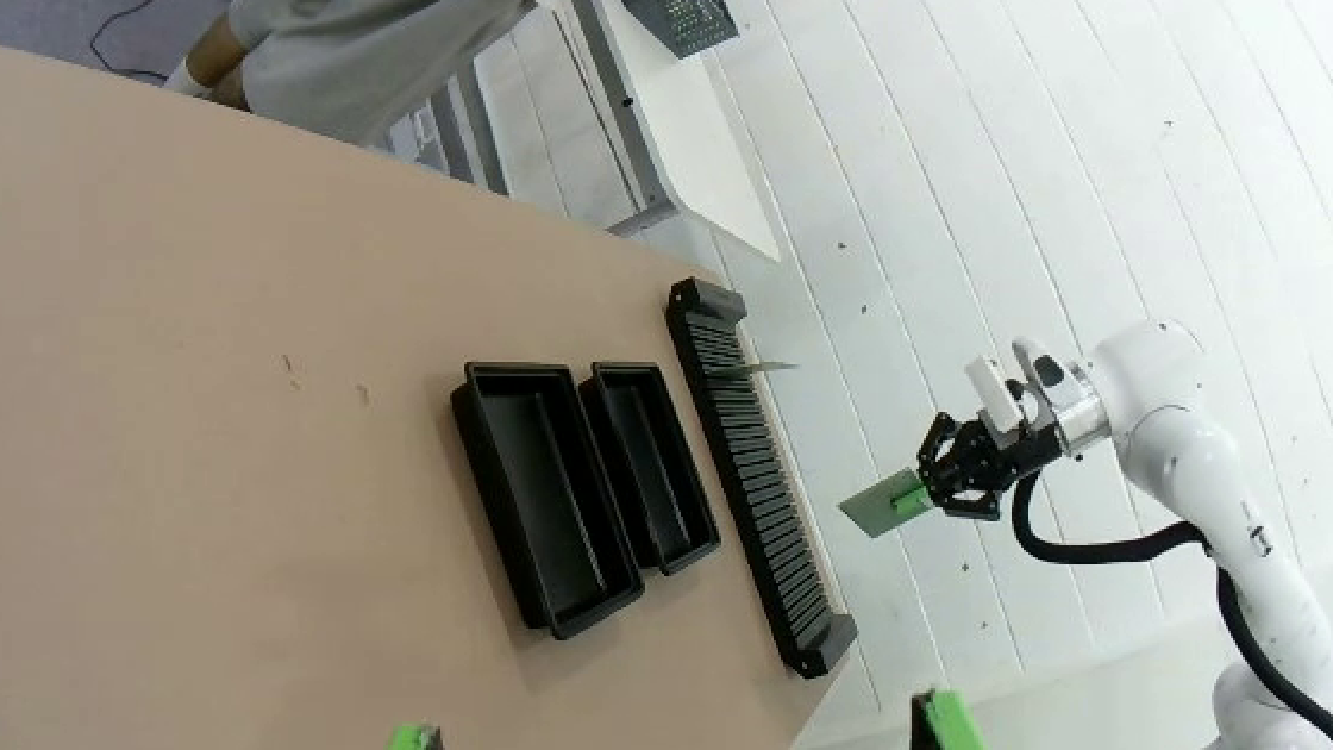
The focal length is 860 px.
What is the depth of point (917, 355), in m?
2.08
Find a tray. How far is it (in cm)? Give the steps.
Pixel: (551, 508)
Endpoints: (501, 366), (591, 624)
Apparent size = √((591 − 501)² + (624 − 366)²) = 273 px
Physical size ≈ 18.9 cm
Depth = focal length × physical size ÷ apparent size = 860 × 18.9 ÷ 273 = 59.5 cm
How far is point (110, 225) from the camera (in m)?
0.34
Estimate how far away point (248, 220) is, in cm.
42.9
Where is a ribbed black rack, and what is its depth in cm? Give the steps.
Pixel: (703, 313)
Endpoints: (692, 278), (827, 670)
Apparent size = √((827 − 692)² + (670 − 278)²) = 415 px
Physical size ≈ 47.9 cm
Depth = focal length × physical size ÷ apparent size = 860 × 47.9 ÷ 415 = 99.3 cm
